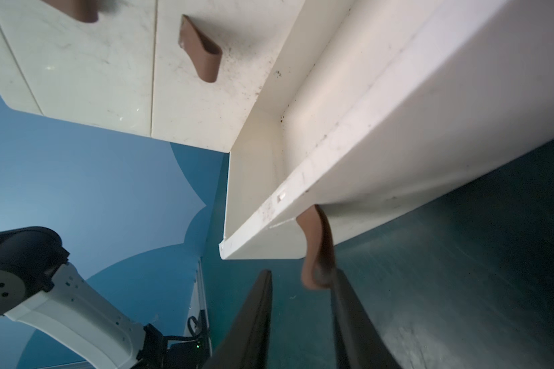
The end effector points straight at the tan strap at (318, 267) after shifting 1.0 centimeters right and 0.4 centimeters up.
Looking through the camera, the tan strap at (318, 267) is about 10.0 centimeters away.
